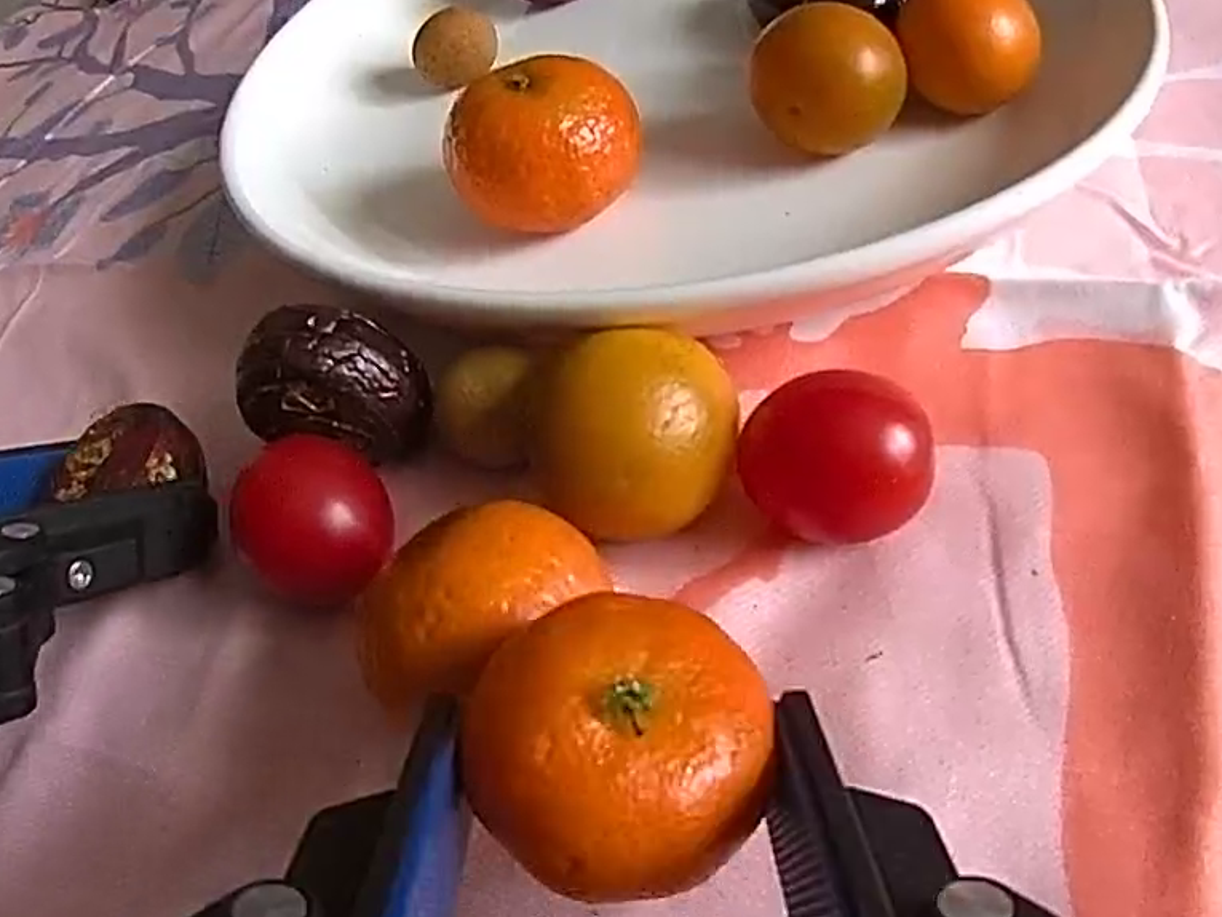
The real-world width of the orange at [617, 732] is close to 35 mm.
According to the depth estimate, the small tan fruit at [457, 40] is 264 mm from the camera.
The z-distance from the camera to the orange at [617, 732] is 104 mm.
